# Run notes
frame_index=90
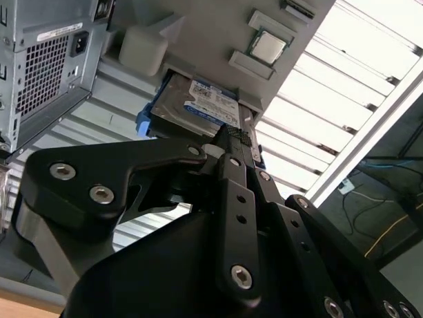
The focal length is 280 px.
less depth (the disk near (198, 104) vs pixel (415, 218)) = disk near (198, 104)
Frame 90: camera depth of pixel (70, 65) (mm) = 304
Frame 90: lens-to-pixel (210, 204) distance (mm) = 101
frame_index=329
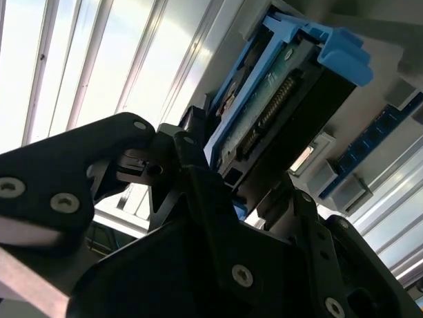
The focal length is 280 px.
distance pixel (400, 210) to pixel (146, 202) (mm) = 301
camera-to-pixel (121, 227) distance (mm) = 352
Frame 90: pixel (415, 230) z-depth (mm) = 1571
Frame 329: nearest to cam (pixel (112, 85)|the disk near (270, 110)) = disk near (270, 110)
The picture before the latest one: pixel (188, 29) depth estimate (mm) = 317
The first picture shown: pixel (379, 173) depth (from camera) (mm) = 1346
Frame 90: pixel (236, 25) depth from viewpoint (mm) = 311
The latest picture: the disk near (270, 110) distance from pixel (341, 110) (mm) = 179
